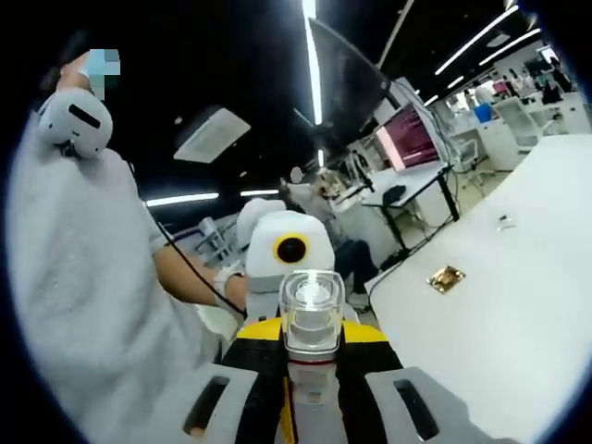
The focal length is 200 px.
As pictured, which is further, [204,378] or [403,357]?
[403,357]

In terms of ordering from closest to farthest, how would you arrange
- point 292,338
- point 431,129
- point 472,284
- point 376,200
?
point 292,338
point 472,284
point 431,129
point 376,200

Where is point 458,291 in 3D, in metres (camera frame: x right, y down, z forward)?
(0.258, 0.103, 0.252)

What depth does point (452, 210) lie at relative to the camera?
66.7cm

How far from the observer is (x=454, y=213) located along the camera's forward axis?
66.5 cm

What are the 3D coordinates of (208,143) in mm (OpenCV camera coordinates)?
(-1442, -1278, 2368)

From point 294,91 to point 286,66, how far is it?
2.047 ft

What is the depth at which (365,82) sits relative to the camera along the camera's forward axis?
0.447 meters

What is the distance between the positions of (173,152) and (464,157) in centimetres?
396.2

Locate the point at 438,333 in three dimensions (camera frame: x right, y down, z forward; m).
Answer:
(0.194, 0.151, 0.213)

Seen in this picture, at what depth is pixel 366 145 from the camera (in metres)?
3.926

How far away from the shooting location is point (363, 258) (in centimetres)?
139.2

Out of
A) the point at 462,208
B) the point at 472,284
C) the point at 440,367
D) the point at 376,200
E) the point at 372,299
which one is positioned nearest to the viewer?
the point at 440,367

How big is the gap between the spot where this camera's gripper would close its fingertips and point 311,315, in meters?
0.048

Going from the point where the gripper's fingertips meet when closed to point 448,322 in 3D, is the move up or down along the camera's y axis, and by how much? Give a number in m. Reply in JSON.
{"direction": "down", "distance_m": 0.082}

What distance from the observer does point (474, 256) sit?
287mm

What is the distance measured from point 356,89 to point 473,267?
64.7 centimetres

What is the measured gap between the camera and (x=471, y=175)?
201.3 cm

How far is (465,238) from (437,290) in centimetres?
17.3

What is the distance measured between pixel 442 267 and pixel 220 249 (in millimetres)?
4971

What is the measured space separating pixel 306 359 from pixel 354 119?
1039mm

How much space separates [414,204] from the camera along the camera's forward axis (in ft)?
5.641

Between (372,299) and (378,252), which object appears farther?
(378,252)

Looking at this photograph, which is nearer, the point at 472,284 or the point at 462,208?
the point at 472,284

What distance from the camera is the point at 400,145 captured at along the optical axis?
66.7 centimetres

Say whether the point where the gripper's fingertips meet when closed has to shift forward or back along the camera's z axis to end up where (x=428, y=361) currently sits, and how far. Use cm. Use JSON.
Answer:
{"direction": "forward", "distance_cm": 5.6}

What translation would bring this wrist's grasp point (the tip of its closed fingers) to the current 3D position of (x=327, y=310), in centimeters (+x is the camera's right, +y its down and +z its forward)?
(-0.2, -2.0, -4.4)
